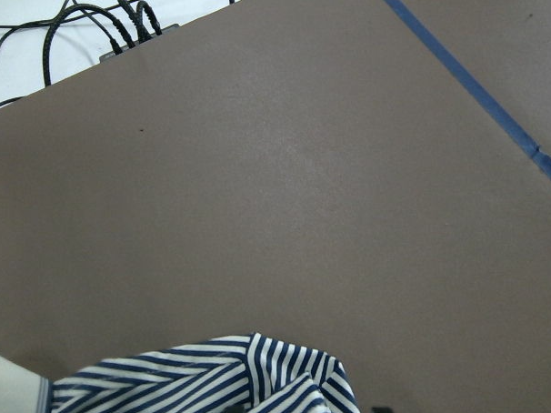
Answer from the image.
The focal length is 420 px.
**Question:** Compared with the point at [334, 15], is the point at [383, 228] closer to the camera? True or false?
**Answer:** True

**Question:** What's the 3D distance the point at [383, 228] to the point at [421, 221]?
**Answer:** 2.3 centimetres

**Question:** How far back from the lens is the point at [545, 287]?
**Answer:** 22.8 centimetres

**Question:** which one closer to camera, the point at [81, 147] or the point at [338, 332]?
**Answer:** The point at [338, 332]

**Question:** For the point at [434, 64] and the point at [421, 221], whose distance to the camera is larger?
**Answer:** The point at [434, 64]

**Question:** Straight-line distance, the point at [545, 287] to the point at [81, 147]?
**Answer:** 30.2 centimetres

